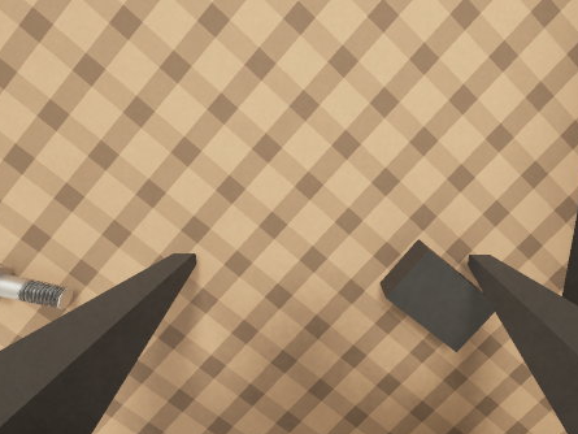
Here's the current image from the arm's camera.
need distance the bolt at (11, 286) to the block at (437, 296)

14.9 centimetres

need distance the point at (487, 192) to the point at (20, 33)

17.0 centimetres

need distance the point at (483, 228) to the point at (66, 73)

15.8 centimetres

